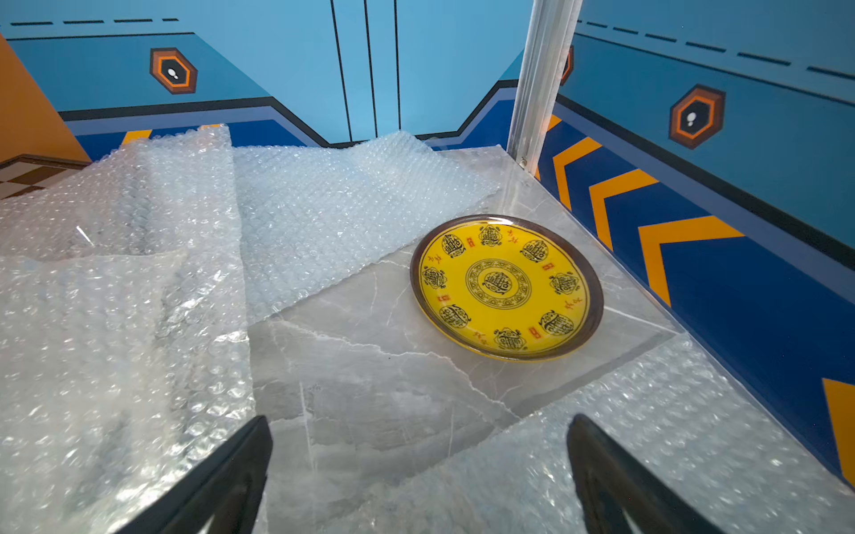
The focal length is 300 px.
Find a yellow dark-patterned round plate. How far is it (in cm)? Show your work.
Pixel: (506, 286)
Endpoints: (411, 264), (602, 312)
Size in the image = sqrt((602 - 411)^2 + (312 - 264)^2) = 197 px
Actual size: about 15.6 cm
Depth = focal length * actual size / size in the image = 300 * 15.6 / 197 = 23.8 cm
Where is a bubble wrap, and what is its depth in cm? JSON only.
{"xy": [334, 208], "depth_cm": 30.2}
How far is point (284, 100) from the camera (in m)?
0.388
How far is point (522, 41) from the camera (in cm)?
41.2
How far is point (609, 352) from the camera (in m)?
0.217
